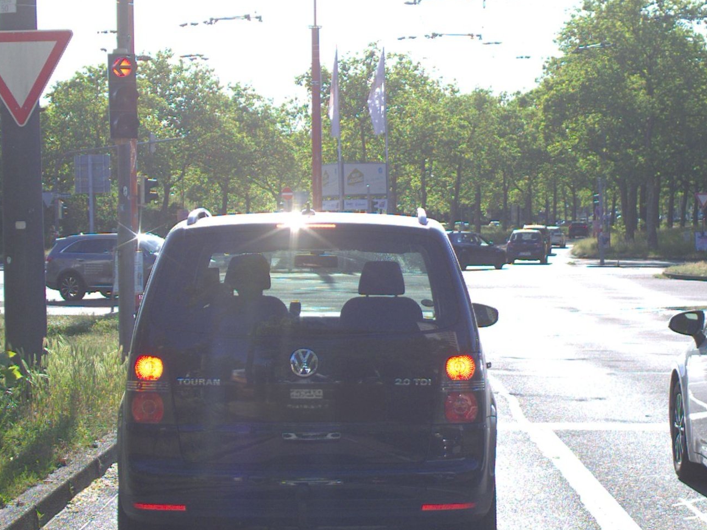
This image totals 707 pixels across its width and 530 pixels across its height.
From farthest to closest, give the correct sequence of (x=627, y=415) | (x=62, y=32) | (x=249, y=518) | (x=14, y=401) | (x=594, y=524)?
(x=627, y=415) → (x=62, y=32) → (x=14, y=401) → (x=594, y=524) → (x=249, y=518)

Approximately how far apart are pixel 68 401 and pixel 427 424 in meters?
6.27

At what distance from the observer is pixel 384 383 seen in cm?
798

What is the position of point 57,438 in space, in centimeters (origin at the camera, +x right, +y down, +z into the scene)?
(-191, 111, 1213)

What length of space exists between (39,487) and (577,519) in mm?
2956

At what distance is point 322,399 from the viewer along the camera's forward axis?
8.02 meters

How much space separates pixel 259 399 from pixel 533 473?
4.78 m

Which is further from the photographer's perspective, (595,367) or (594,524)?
(595,367)

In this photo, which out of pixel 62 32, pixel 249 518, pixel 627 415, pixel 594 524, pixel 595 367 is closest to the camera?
pixel 249 518

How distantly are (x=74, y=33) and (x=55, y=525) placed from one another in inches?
227

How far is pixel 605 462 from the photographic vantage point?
41.6 feet

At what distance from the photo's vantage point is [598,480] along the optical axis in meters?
11.7

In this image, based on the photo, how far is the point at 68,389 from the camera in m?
13.6

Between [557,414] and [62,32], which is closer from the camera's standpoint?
[62,32]

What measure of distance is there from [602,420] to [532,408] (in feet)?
3.49

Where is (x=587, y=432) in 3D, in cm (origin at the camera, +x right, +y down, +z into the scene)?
(182, 129, 1459)

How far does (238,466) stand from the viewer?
26.3ft

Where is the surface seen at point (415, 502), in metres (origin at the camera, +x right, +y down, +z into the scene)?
(0.26, 0.98, 7.84)

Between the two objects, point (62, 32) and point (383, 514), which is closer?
point (383, 514)

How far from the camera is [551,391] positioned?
1863 cm

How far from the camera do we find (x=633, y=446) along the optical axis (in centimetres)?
1382

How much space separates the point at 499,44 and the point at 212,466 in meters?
31.4

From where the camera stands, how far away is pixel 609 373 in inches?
834
